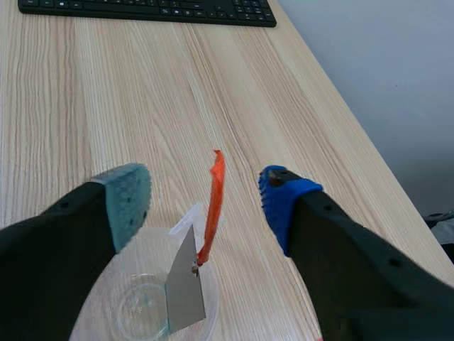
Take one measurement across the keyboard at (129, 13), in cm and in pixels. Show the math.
Physical size: about 40.1 cm
Edge pixels: (25, 13), (272, 13)
Size in the image = 272 - 25 = 247 px
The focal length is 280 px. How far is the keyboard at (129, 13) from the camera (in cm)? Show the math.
Distance from the camera = focal length * physical size / size in the image = 280 * 40.1 / 247 = 45.5 cm
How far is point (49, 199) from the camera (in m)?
0.272
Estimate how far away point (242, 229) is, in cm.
30.7
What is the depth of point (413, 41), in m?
0.568
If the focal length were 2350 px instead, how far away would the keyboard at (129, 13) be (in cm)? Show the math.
Distance from the camera = focal length * physical size / size in the image = 2350 * 40.1 / 247 = 381.5 cm
